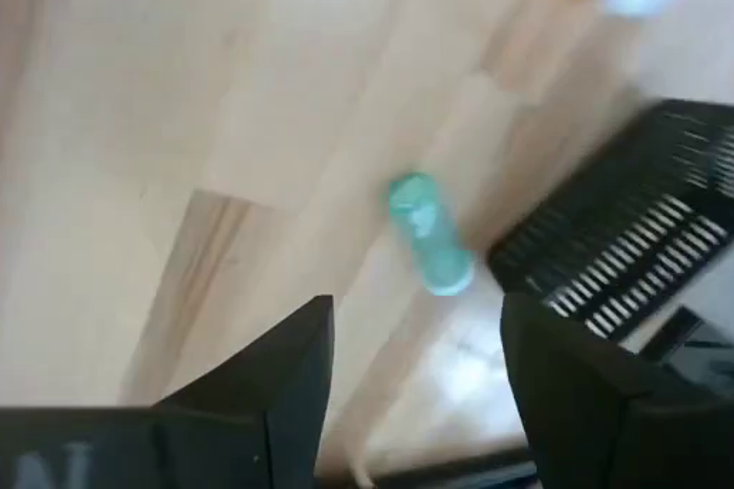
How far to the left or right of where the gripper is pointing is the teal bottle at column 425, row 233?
right: 1.5 centimetres
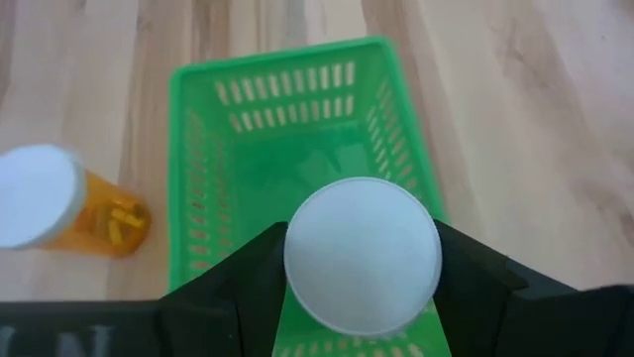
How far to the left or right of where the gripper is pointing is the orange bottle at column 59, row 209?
left: 11.2 centimetres
